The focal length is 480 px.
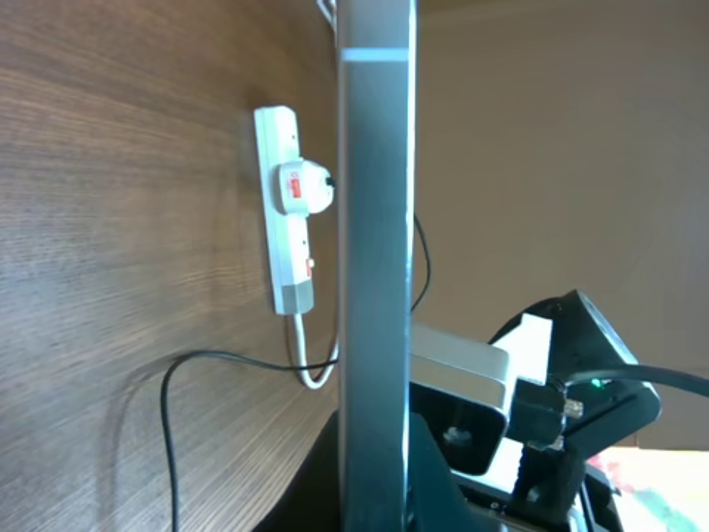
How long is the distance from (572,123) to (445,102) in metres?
0.204

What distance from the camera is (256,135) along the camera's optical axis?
0.459 metres

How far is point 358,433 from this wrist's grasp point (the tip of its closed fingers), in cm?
4.1

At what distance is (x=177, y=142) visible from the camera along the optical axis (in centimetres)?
34.7

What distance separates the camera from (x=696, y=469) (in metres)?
1.944

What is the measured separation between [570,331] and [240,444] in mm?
293

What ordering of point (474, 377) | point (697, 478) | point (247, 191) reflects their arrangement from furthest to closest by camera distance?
point (697, 478) → point (247, 191) → point (474, 377)

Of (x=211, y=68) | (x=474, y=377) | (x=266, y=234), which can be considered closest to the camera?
(x=474, y=377)

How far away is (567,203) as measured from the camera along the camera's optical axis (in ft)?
2.470

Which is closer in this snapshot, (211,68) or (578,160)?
(211,68)

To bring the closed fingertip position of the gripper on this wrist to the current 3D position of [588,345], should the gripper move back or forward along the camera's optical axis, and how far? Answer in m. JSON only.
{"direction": "forward", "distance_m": 0.116}

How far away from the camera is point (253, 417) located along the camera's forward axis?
0.425 m

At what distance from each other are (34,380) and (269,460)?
258 millimetres

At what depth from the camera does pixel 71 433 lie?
0.250 meters

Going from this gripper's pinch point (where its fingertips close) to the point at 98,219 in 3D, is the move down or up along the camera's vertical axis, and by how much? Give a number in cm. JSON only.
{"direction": "up", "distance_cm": 6.0}

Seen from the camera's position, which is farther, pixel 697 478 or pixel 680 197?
pixel 697 478

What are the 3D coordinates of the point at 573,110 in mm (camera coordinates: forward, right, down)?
(734, 346, -246)

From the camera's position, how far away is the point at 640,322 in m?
0.751

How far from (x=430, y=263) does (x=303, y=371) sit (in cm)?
37.3

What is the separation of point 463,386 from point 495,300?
698mm

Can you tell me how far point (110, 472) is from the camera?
27.1 centimetres

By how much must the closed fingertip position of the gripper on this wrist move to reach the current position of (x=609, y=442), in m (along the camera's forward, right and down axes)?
(0.132, 0.121, 0.053)

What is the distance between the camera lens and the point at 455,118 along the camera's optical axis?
2.559ft

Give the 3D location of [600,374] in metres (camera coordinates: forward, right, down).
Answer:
(0.202, 0.107, 0.047)

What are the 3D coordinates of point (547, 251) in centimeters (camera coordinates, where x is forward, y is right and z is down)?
(77.0, 31.7, -2.3)

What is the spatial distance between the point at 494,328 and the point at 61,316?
68.5 centimetres

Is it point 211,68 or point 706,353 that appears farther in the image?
point 706,353
